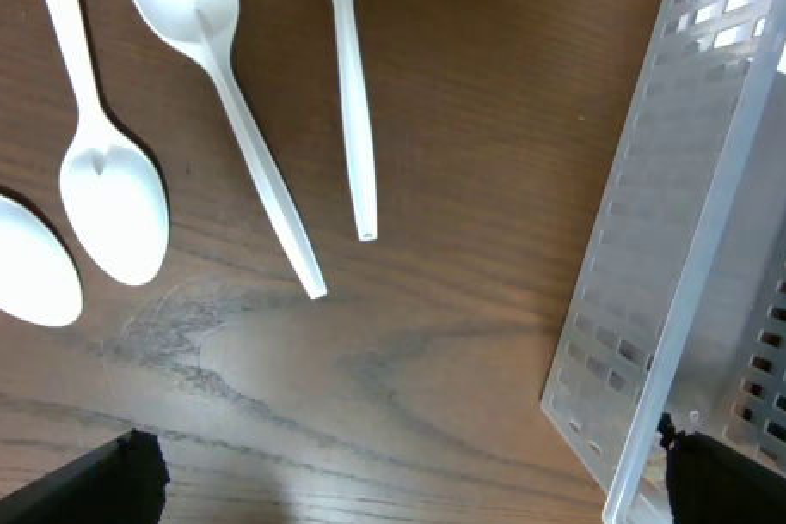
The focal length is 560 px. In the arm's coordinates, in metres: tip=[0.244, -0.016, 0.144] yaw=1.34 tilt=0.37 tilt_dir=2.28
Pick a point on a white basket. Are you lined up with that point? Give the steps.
White basket: at (762, 315)
Where the gripper would land: (327, 285)
Offset right in the picture ≈ 0.224 m
Offset up in the picture ≈ -0.021 m
Picture right, in the arm's axes = (cos(yaw), sin(yaw)) = (cos(1.34), sin(1.34)) = (0.229, 0.973)
Picture up, in the arm's axes = (-sin(yaw), cos(yaw)) = (-0.973, 0.229)
Move = offset right * picture right + offset up * picture up = 0.224 * (0.229, 0.973) + (-0.021) * (-0.973, 0.229) = (0.072, 0.213) m
New position = tip + move = (0.244, -0.016) + (0.072, 0.213) = (0.316, 0.197) m
Distance to move = sqrt(0.072^2 + 0.213^2) = 0.225 m
Lined up (within 0.02 m)? 0.225 >= 0.02, so no
